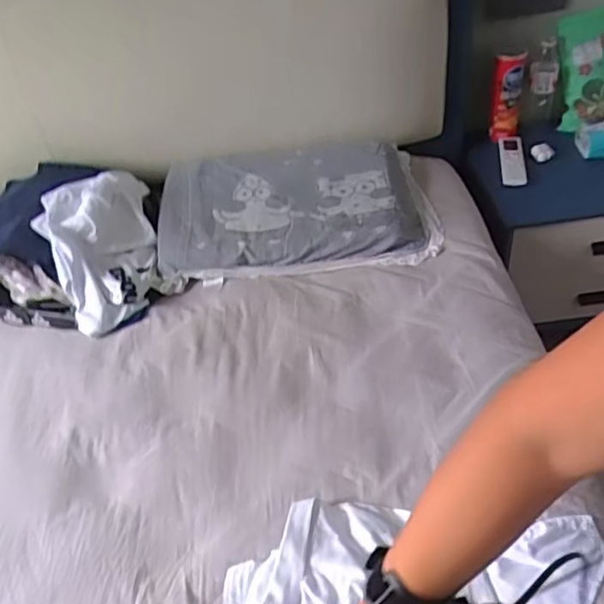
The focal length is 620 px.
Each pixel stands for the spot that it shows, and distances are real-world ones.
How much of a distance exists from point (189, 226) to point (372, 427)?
57.6cm

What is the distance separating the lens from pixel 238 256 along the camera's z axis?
3.962 feet

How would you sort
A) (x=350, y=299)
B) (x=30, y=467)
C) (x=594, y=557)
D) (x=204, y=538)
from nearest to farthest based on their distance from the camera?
(x=594, y=557) < (x=204, y=538) < (x=30, y=467) < (x=350, y=299)

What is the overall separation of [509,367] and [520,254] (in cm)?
42.7

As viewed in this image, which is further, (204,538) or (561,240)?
(561,240)

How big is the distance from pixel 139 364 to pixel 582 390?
0.873 m

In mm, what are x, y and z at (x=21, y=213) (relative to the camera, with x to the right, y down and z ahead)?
(-544, -172, 1200)

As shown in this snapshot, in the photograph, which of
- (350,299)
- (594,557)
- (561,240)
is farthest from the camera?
(561,240)

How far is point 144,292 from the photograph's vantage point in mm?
1194

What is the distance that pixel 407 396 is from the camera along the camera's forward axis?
3.150ft

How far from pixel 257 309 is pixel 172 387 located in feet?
0.727

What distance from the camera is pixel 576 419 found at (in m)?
0.315

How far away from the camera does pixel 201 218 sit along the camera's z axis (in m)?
1.272

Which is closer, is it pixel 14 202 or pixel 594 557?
pixel 594 557

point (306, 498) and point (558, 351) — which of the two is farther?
point (306, 498)

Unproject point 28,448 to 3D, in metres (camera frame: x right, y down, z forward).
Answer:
(-0.423, 0.226, 0.958)

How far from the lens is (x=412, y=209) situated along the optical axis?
1.230 meters

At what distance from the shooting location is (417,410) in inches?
37.06

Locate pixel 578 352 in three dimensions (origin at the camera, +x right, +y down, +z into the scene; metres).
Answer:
(0.143, 0.026, 0.320)

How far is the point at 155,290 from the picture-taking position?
1.203m

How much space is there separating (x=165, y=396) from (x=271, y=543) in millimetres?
319

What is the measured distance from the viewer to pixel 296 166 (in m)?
1.306

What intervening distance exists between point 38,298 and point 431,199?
803mm
